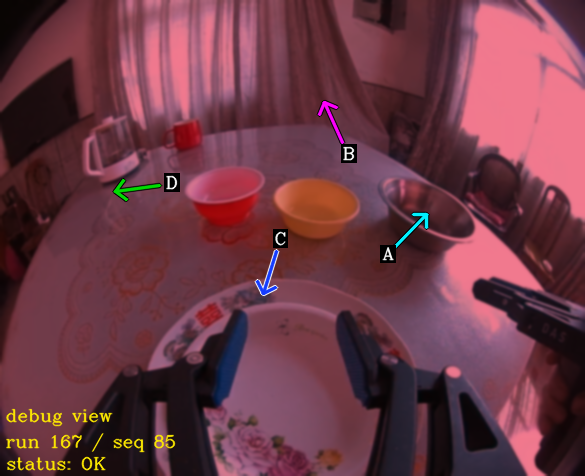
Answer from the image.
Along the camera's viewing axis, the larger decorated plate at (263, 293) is nineteen centimetres out.
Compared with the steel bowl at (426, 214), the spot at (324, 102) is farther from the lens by one hundred eleven centimetres.
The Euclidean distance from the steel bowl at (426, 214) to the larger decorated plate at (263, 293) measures thirty-one centimetres.
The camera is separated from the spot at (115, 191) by forty centimetres.
